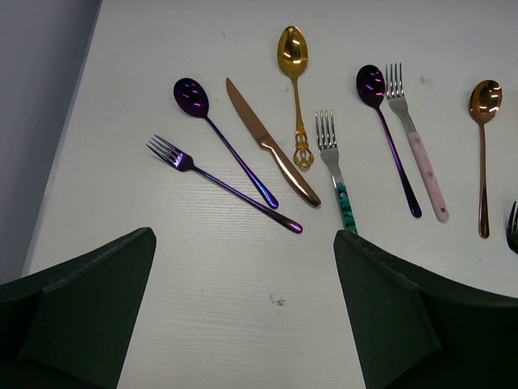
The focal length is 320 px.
If you nudge a selection box from the copper knife at column 263, row 138 to the shiny purple fork at column 170, row 154 on this image using arrow keys, do you press right or left?
A) right
B) left

B

To measure how far the shiny purple fork at column 170, row 154 is from the gripper, holding the tape's zero end at the shiny purple fork at column 170, row 154, which way would the tape run as seen from the camera, right or left?
A) left
B) right

B

If y coordinates were measured upward from the bottom edge of the photo, which of the teal-handled fork at column 326, row 139 or the gold spoon at column 292, row 50 would have the larger y?
A) the teal-handled fork
B) the gold spoon

B

